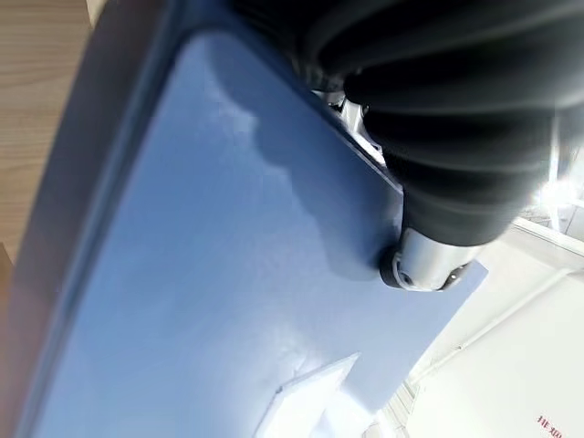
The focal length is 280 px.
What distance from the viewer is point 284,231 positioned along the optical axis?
0.276 feet

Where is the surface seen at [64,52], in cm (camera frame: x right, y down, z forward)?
(-38.5, -30.0, 46.4)

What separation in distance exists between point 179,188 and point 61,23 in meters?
0.613

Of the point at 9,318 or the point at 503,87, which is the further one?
the point at 9,318

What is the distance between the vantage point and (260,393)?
0.367 ft

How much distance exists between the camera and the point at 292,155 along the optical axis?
74mm

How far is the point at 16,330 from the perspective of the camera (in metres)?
0.074

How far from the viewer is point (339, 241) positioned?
9.8 cm

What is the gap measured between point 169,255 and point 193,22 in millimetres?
50

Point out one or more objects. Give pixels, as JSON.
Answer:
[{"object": "blue cover", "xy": [210, 300]}]

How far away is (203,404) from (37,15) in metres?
0.646

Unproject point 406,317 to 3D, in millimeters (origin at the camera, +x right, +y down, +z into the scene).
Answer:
(58, 44, 154)

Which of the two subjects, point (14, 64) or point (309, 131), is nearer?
point (309, 131)

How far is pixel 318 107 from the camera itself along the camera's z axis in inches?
2.86

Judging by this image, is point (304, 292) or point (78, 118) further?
point (304, 292)

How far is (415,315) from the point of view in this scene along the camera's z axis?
6.27 inches

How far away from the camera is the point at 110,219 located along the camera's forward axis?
63mm

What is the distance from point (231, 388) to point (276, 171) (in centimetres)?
7.8
